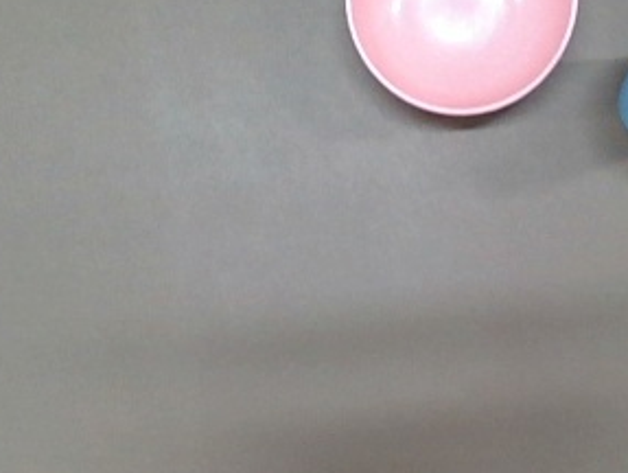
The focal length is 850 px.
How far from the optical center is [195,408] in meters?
0.576

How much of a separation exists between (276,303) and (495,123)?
0.611 ft

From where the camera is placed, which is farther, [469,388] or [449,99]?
[469,388]

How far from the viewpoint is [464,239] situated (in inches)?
22.02

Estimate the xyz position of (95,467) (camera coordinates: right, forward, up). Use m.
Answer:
(-0.151, 0.582, -0.160)

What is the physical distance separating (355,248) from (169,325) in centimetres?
13.6

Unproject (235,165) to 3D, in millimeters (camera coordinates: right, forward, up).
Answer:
(-51, 568, 46)

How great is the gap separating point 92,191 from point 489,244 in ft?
0.871

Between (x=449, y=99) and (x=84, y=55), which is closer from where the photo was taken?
(x=449, y=99)

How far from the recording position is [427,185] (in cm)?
56.0

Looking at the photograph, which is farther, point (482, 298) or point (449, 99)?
point (482, 298)

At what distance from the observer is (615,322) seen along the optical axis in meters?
0.554

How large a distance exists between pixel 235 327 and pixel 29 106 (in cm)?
19.9

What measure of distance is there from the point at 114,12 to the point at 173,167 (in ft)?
0.351

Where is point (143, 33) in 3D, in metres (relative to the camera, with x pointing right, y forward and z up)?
(-0.111, 0.570, 0.131)

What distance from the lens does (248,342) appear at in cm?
57.2

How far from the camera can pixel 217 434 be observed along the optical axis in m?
0.575

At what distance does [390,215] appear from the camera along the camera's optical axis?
0.562 meters

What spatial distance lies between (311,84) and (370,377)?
19.8 cm

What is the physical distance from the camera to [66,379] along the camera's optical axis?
0.582 meters

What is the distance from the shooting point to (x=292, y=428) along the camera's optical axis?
571 mm
